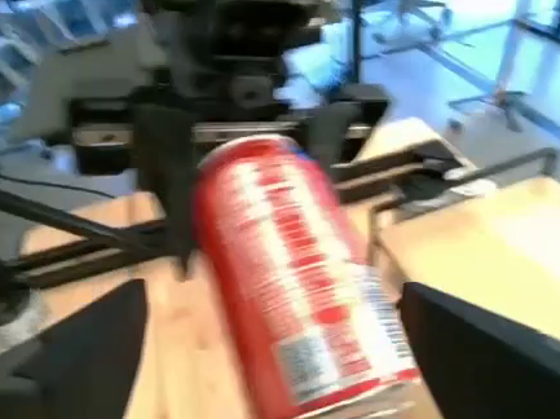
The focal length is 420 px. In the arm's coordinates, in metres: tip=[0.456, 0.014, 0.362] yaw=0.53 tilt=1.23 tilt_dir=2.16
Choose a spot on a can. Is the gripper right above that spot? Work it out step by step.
Can: at (295, 296)
Where the gripper would land: (300, 377)
Gap right in the image: about 0.001 m
Gap up in the image: about 0.026 m
Image right, in the arm's axes = (cos(yaw), sin(yaw)) = (cos(0.53), sin(0.53)) = (0.863, 0.506)
Image up, in the arm's axes = (-sin(yaw), cos(yaw)) = (-0.506, 0.863)
Move = gap right * image right + gap up * image up = 0.001 * (0.863, 0.506) + 0.026 * (-0.506, 0.863) = (-0.012, 0.023) m
New position = tip + move = (0.456, 0.014) + (-0.012, 0.023) = (0.444, 0.037) m
Distance to move = sqrt((-0.012)^2 + 0.023^2) = 0.026 m
Lined up (within 0.02 m)? 0.026 >= 0.02, so no
